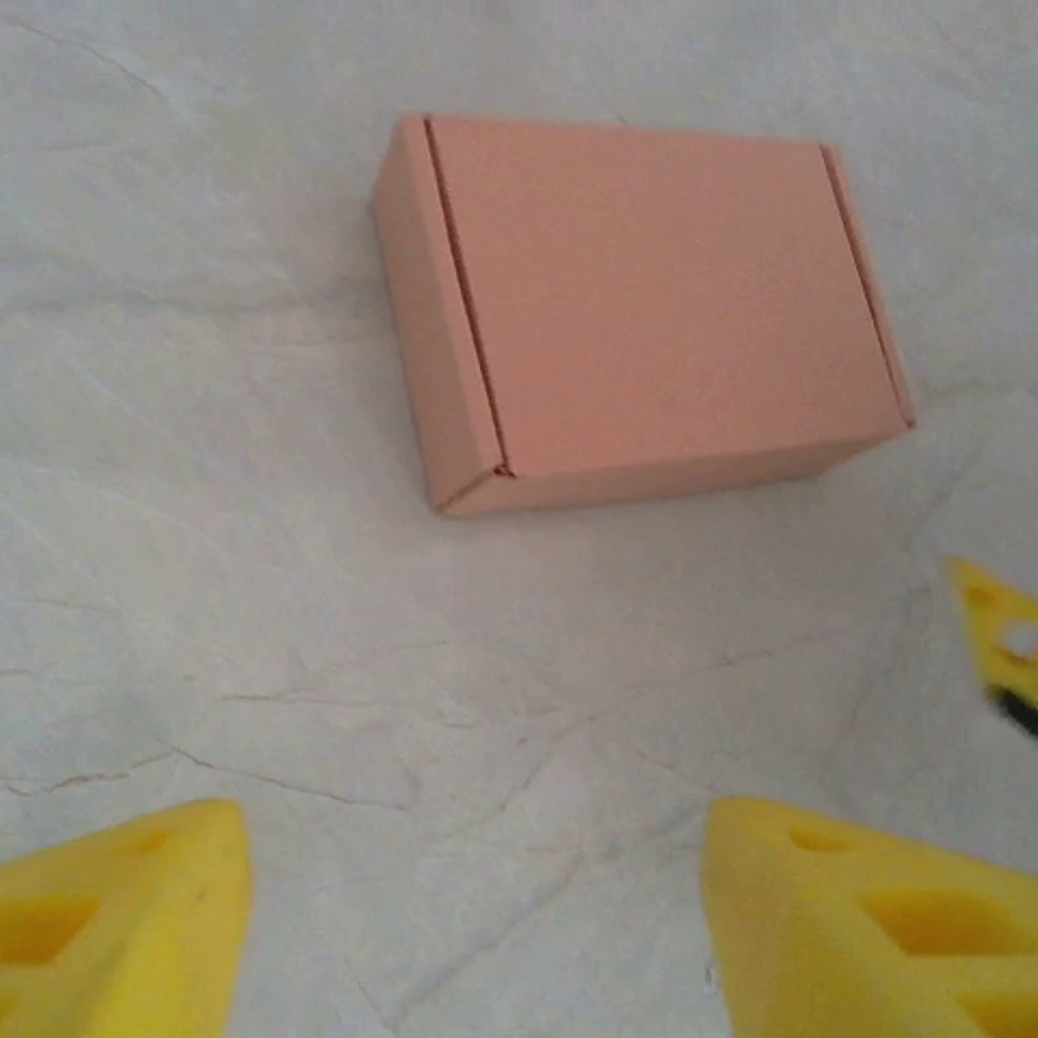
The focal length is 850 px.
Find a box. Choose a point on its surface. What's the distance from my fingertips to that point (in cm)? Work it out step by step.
Where the fingertips would meet: at (475, 843), depth ≈ 9.3 cm
Box: at (641, 312), depth ≈ 23.3 cm
Forward = object depth − fingertip depth = 23.3 − 9.3 = 14.0 cm
Right of the fingertips ≈ 4.7 cm
Down from the fingertips ≈ -9.3 cm
Distance = √(forward² + right² + down²) = √(14.0² + 4.7² + (-9.3)²) = 17.5 cm
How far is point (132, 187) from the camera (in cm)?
23.2
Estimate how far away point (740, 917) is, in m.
0.082
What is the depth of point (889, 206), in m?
0.352
